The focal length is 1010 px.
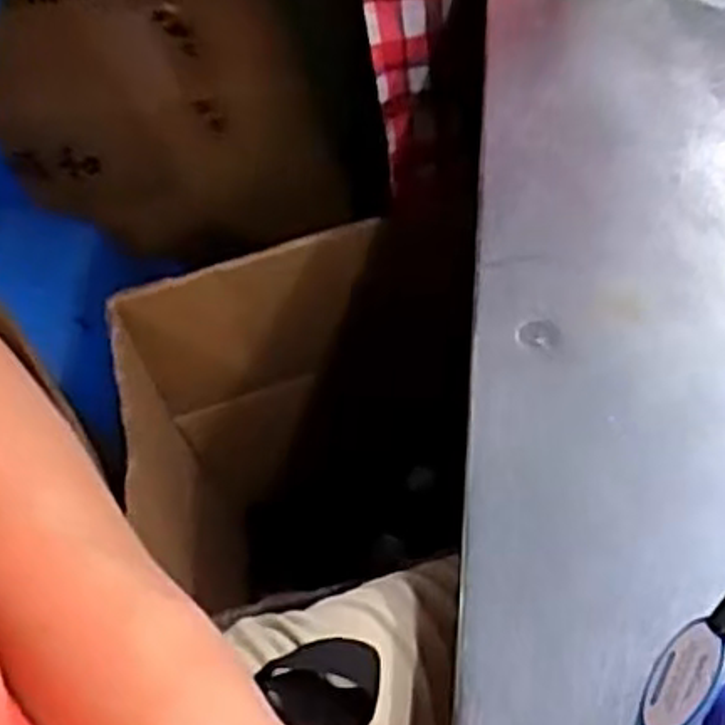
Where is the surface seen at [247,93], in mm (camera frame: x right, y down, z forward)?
(-129, -312, 1274)

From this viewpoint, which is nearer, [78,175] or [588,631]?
[588,631]

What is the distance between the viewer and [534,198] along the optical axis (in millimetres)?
541

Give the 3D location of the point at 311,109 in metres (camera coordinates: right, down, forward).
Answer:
(-0.055, -0.295, 1.268)

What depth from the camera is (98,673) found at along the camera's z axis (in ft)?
0.773

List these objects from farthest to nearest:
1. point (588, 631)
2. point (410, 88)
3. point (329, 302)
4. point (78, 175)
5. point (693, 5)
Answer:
point (78, 175), point (329, 302), point (410, 88), point (693, 5), point (588, 631)

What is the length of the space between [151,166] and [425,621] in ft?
3.400

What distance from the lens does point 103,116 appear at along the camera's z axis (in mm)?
1354

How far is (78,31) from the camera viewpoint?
1.276 meters

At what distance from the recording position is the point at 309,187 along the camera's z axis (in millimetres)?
1342

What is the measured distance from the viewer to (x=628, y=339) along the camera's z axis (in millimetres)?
474

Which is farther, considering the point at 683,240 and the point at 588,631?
the point at 683,240

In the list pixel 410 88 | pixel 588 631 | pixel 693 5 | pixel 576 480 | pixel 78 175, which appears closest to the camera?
pixel 588 631

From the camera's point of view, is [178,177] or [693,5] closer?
[693,5]

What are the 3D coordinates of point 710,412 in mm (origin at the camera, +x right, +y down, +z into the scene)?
(154, 21, 435)

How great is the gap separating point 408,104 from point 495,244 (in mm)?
356

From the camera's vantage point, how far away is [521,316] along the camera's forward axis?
0.490 meters

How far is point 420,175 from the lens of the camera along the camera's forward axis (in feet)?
2.970

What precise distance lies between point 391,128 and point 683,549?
0.550 m

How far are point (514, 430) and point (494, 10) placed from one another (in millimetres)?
308

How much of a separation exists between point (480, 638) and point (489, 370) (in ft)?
0.439

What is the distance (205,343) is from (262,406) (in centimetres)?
10.3

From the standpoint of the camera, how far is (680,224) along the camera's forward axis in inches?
20.11
